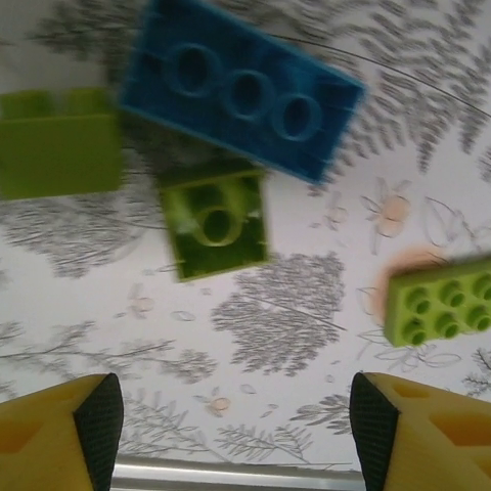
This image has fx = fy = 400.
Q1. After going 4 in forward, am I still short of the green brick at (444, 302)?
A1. no

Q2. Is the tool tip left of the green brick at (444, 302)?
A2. yes

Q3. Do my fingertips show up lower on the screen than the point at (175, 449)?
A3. no

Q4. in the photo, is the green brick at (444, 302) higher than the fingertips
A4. yes

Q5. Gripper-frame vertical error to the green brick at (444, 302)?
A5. 2.3 cm down

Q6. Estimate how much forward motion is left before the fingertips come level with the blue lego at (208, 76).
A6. 4.6 cm

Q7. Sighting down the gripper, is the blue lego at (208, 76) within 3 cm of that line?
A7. no

